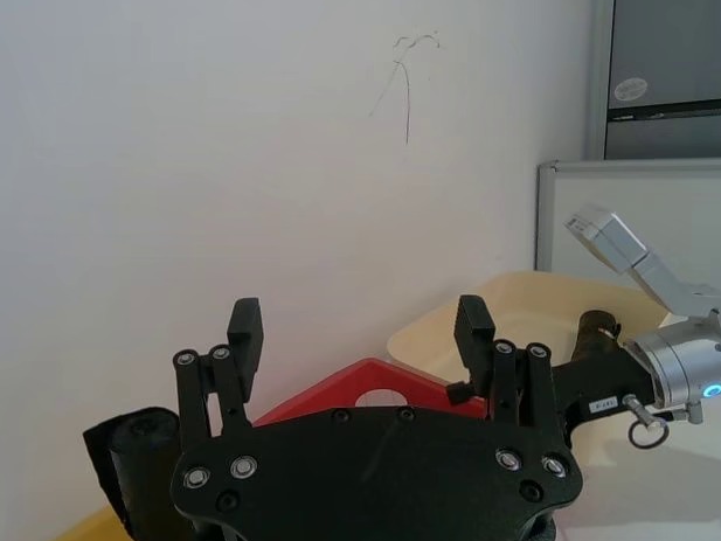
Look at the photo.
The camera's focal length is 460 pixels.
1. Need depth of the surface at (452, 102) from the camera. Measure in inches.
28.5 in
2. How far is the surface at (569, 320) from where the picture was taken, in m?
0.733 m
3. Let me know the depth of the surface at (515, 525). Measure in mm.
104 mm
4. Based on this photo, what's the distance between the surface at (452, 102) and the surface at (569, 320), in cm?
39.2 cm
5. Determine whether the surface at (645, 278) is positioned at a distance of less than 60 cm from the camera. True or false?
true
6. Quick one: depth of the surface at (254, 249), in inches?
18.6 in
